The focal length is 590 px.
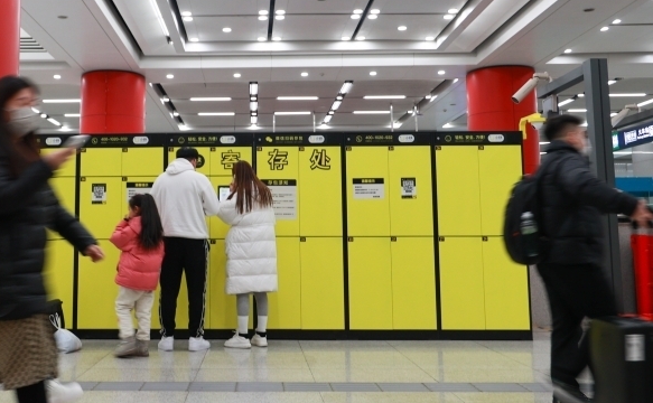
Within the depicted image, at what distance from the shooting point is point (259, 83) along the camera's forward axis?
17518 millimetres

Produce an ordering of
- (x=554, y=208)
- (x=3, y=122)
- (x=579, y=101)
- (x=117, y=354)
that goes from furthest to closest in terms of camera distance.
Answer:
(x=579, y=101) → (x=117, y=354) → (x=554, y=208) → (x=3, y=122)

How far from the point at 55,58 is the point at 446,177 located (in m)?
11.9

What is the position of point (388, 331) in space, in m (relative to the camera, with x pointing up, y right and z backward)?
(-1.37, 0.64, -6.20)

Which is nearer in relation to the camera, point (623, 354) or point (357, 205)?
point (623, 354)

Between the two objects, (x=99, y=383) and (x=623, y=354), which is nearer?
(x=623, y=354)

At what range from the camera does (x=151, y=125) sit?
22727 millimetres

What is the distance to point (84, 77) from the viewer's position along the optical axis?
15.4m

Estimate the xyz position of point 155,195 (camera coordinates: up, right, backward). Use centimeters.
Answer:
(6, -162, -546)

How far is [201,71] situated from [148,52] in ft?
4.98

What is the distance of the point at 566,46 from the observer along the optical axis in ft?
48.1

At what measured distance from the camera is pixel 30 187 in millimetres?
2013

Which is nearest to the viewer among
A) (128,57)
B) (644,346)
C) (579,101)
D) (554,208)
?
(644,346)

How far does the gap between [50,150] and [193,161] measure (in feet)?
5.70

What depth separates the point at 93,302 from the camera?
599 cm

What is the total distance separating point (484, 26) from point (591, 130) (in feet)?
28.4

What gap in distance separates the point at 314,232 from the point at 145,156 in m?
2.00

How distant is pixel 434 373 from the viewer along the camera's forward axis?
4.44 metres

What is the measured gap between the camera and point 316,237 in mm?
6298

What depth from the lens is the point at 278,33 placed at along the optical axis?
14490mm

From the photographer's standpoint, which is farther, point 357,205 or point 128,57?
point 128,57

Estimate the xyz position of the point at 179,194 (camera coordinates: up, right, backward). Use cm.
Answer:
(7, -136, -538)

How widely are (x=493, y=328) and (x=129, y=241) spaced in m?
3.78
